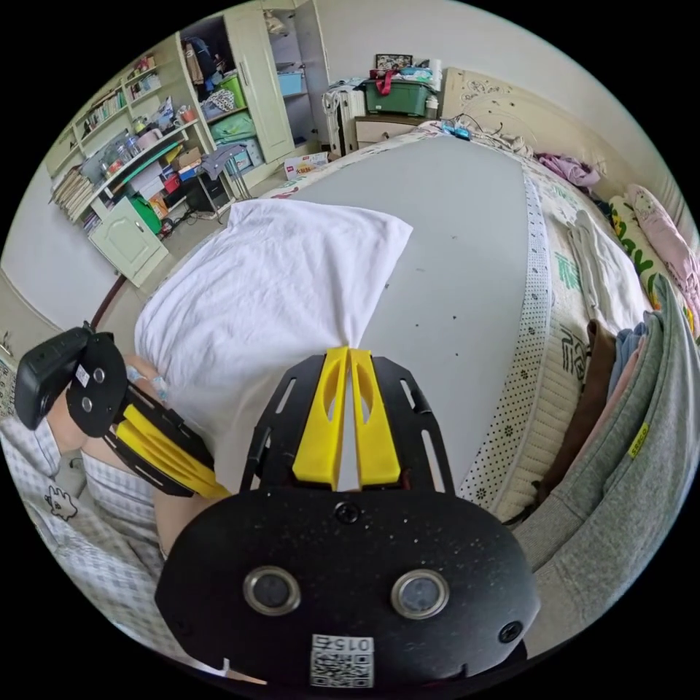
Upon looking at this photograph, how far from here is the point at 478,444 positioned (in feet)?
0.49

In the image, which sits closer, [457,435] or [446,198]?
[457,435]

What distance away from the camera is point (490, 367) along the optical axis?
180 mm

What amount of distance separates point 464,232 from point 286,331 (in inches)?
12.24

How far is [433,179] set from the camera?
14.09 inches

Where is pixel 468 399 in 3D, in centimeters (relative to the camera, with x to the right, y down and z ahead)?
(11.3, 4.4, 16.9)

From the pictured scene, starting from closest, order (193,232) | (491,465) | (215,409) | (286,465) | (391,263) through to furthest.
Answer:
(286,465) < (491,465) < (215,409) < (391,263) < (193,232)

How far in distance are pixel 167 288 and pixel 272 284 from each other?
0.665 ft

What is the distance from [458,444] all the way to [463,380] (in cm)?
6.0

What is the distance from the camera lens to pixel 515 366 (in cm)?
17.9

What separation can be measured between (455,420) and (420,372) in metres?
0.05

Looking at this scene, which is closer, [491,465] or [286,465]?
[286,465]

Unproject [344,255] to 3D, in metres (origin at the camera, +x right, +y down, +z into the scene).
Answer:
(-0.004, -0.115, 0.227)

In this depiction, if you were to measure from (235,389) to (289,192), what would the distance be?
0.49m

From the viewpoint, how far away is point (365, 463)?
62 millimetres

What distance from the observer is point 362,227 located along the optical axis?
0.24 meters

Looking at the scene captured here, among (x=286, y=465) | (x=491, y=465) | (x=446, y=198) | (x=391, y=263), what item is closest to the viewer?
(x=286, y=465)

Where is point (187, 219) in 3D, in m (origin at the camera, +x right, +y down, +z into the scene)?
(-1.785, -1.492, 1.569)

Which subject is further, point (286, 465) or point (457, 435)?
point (457, 435)

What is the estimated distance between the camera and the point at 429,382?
17.8 cm

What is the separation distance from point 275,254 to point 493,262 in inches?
12.08

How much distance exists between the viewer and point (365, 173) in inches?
15.12

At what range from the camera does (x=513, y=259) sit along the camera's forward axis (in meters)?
0.24
